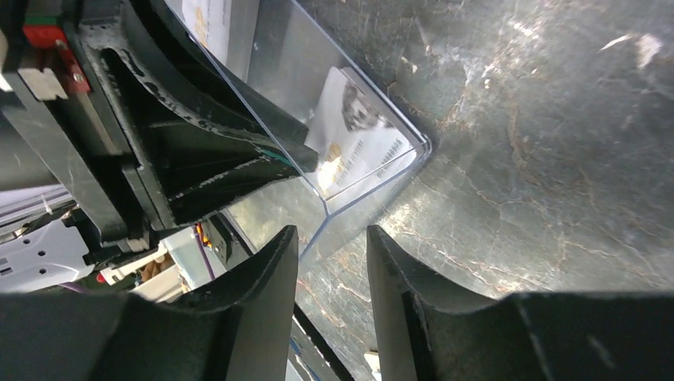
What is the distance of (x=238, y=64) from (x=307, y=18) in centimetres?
8.5

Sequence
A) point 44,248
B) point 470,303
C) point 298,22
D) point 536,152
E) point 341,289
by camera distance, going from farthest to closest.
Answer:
1. point 44,248
2. point 341,289
3. point 298,22
4. point 536,152
5. point 470,303

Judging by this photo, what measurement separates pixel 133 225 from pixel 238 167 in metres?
0.054

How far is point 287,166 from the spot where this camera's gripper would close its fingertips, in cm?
5.6

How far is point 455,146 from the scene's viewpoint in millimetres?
141

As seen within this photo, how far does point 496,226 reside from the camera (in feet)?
0.466

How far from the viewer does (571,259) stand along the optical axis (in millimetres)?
124

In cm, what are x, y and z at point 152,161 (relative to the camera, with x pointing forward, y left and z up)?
(13.2, 7.1, 1.2)

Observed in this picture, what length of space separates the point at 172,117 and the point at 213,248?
1.343 ft

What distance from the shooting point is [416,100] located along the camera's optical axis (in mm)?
145

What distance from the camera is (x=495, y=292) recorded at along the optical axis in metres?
0.157

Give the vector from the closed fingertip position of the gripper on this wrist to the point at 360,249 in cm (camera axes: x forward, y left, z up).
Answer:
(7.7, -1.8, -2.1)

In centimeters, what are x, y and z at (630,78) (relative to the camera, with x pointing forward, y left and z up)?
(9.2, -8.0, 3.1)

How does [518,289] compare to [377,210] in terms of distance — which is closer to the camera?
[518,289]

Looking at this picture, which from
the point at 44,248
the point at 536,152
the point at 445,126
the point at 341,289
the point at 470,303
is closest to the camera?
the point at 470,303

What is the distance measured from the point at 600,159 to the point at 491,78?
0.140 feet

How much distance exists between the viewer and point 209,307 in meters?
0.064

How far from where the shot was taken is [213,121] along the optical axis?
0.136 m

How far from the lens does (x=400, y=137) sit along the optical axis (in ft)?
0.521

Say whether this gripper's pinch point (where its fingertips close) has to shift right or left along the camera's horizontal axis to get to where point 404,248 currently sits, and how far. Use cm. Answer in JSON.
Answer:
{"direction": "right", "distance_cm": 4.0}

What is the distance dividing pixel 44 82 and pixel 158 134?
5.2cm

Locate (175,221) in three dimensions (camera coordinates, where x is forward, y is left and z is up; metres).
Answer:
(0.164, 0.077, -0.014)

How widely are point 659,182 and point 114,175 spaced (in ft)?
0.588

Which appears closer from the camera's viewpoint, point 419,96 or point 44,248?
point 419,96

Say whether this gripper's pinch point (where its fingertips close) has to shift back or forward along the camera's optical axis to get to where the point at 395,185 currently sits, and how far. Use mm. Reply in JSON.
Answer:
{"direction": "forward", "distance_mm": 26}

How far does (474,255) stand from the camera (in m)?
0.157

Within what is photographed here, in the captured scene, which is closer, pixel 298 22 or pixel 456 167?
pixel 456 167
